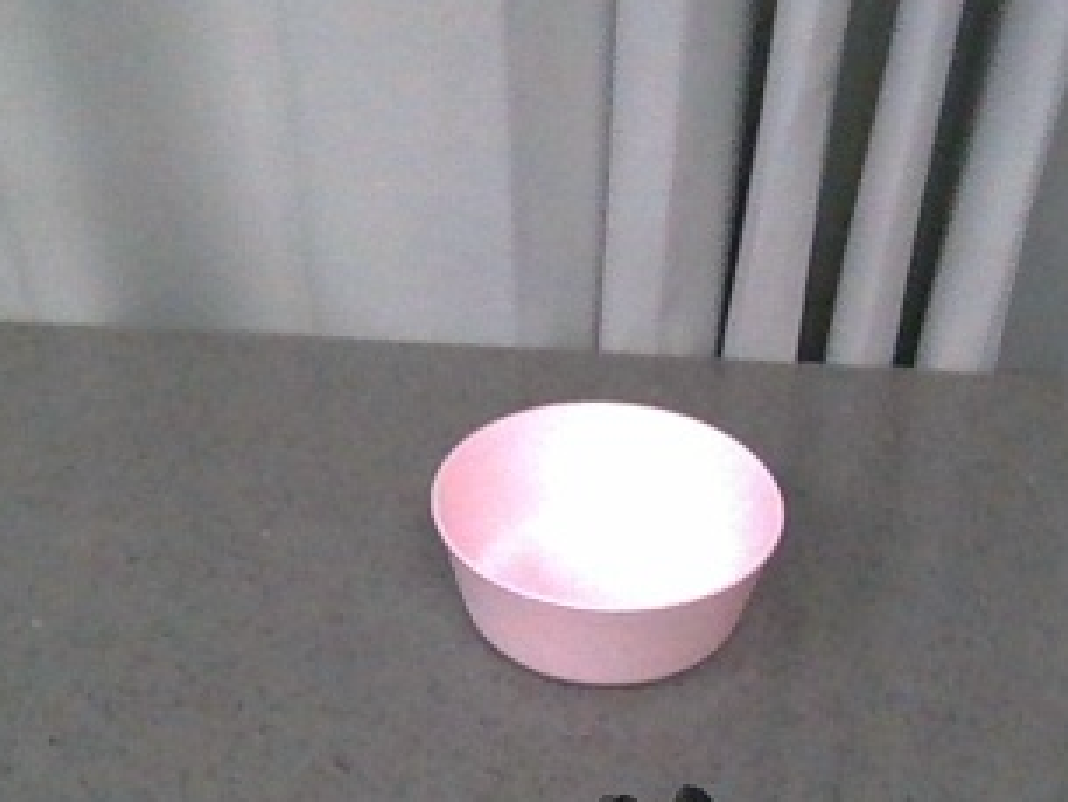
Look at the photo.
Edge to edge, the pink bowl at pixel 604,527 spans 11.3 cm.
